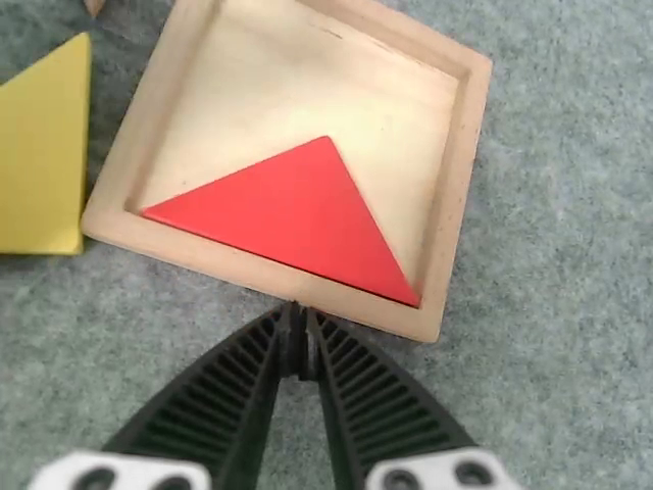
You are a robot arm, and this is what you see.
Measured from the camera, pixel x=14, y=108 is 136 mm away.
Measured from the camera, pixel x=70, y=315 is 137 mm away.
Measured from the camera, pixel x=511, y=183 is 198 mm away.
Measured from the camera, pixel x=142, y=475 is 68 mm away.
